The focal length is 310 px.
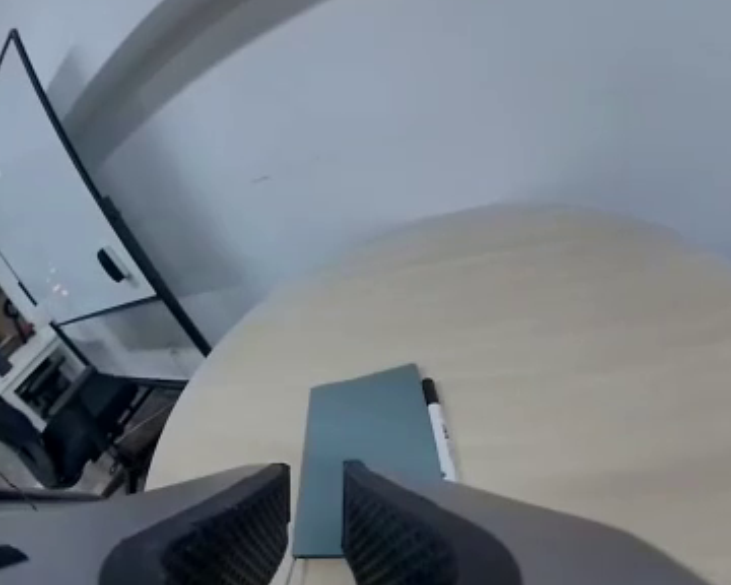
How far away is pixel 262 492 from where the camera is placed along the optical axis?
8.4 centimetres

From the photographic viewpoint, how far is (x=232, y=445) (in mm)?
399

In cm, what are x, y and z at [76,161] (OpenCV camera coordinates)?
(-79.5, -39.0, 60.1)

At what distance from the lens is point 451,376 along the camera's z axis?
0.396m

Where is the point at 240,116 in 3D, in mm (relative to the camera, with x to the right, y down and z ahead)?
(-351, -526, 791)

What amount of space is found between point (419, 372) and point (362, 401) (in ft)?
0.288

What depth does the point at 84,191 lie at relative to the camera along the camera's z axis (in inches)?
25.59

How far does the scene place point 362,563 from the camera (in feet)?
0.280

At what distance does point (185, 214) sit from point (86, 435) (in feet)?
3.331

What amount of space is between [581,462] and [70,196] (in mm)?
1279

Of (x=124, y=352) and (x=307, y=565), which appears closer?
(x=307, y=565)

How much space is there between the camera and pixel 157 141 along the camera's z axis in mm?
872

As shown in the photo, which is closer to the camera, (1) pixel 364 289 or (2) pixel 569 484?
(2) pixel 569 484

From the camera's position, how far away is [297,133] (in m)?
0.795

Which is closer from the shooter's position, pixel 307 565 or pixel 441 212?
pixel 307 565

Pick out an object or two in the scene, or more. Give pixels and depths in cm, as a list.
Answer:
- notebook [364, 429]: 36.4 cm

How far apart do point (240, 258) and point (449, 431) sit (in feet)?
3.284

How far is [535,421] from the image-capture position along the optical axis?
0.309m
